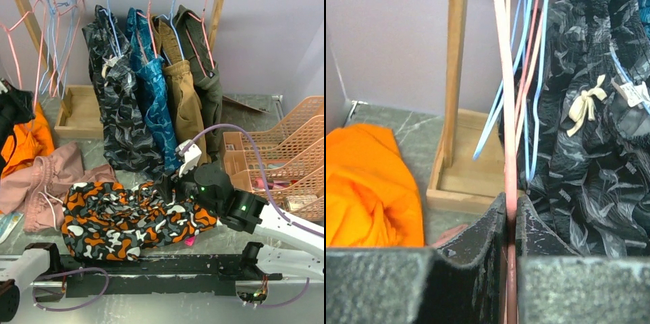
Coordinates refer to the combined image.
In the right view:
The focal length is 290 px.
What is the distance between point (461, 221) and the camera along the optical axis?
1.973 feet

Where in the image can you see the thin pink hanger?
(509,135)

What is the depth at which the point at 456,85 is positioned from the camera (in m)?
0.437

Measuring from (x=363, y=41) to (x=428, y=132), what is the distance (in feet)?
0.745

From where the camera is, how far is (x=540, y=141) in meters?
0.525

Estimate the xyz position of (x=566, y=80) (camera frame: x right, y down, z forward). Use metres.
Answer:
(0.125, -0.130, 0.451)

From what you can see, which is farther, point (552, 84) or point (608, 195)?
point (552, 84)

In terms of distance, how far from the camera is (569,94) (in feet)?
1.474

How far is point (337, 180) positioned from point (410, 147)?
0.247 meters

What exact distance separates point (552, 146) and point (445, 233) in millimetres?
248

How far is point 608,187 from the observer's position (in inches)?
16.08

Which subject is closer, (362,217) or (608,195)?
(608,195)

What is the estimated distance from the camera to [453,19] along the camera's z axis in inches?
13.42

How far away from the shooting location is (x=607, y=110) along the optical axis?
1.202 feet

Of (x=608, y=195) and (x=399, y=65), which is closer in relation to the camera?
(x=608, y=195)

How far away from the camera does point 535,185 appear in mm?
555

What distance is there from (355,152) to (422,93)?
21.5cm

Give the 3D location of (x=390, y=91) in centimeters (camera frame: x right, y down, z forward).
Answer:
(-22.7, -16.5, 72.3)

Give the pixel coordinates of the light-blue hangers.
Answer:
(536,101)
